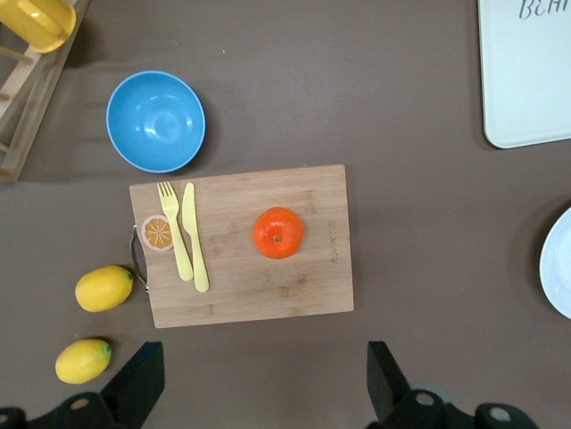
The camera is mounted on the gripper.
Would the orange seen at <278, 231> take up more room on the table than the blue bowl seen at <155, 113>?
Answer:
No.
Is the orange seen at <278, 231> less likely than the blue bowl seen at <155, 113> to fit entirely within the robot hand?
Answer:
No.
